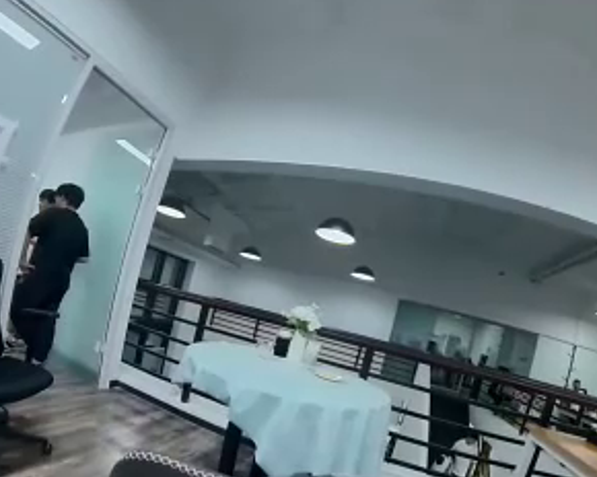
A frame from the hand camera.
Checking: how far is the spot at (x=406, y=52) from my camera right now? 8.1ft
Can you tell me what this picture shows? It shows a tilted view of an upper-level office area with a cloth-covered table beside a dark railing, hanging lamps beyond it, and people by a glass-walled room on the left.
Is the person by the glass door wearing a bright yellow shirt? No, the shirt is black.
What's the distance to the table located at (x=283, y=395) from the camera position? 3.0ft
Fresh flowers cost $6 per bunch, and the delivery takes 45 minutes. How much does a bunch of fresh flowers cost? A bunch of fresh flowers costs $6.
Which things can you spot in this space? There is a cloth-covered table with white flowers in a vase, a dark railing, hanging lamps, a glass door, black chairs and a person in black.
If you measured straight from the spot at (x=406, y=52) to the table located at (x=283, y=395) with a ruler, what would you get? 9.1ft
